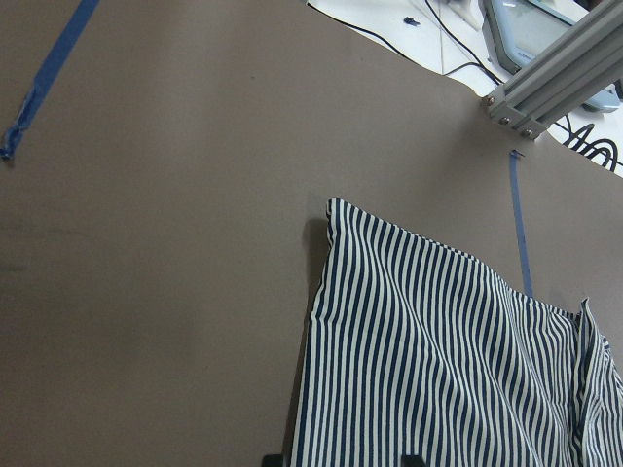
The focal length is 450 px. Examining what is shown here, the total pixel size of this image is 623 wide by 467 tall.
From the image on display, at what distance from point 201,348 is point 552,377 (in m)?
0.283

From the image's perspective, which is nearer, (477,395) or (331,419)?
(331,419)

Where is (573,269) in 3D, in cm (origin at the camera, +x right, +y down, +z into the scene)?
(25.5, 3.2, 44.1)

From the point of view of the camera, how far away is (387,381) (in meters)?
0.293

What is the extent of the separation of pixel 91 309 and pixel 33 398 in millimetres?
47

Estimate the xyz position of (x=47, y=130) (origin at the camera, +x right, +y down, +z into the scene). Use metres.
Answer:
(-0.152, -0.061, 0.260)

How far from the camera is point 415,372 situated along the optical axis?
0.301 metres

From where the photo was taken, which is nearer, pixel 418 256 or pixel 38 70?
pixel 38 70

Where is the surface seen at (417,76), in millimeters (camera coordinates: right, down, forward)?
(105, -160, 452)

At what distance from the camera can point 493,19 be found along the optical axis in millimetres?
794

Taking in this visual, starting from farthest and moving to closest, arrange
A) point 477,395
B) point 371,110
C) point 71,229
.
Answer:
point 371,110, point 477,395, point 71,229

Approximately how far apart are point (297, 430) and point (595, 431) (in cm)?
26.4

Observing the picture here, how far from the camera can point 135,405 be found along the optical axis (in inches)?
8.84

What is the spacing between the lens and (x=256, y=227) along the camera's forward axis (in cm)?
29.8

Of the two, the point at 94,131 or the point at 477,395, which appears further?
the point at 477,395

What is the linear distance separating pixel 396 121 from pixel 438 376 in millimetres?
223

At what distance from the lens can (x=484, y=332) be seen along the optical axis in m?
0.346

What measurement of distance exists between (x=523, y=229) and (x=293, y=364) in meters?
0.277

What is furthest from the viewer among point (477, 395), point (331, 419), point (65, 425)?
point (477, 395)

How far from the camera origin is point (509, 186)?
44.6cm

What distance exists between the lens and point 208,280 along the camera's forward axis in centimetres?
26.8

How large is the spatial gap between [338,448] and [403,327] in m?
0.089

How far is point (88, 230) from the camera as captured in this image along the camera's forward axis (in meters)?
0.248
